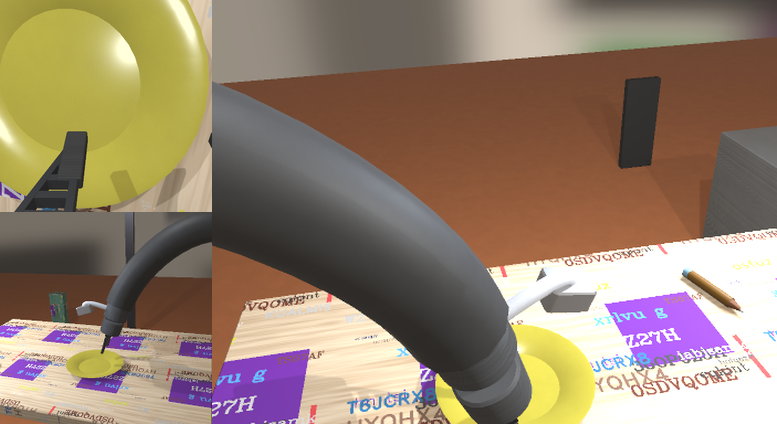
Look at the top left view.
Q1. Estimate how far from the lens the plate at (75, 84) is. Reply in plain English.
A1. The plate at (75, 84) sits 14.3 cm from the camera.

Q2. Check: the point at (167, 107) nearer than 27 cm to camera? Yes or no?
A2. yes

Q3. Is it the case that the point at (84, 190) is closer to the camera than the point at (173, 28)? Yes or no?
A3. no

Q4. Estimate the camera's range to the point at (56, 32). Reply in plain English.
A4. The point at (56, 32) is at a depth of 13.6 cm.

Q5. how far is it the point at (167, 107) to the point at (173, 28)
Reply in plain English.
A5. Taking depth into account, the point at (167, 107) and the point at (173, 28) are 4.2 cm apart.

